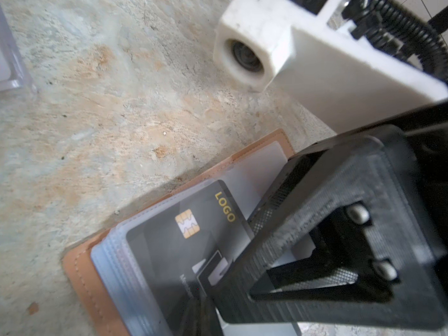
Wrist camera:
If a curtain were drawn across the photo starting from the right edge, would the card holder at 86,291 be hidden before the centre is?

no

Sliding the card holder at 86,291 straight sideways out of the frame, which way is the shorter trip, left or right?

left

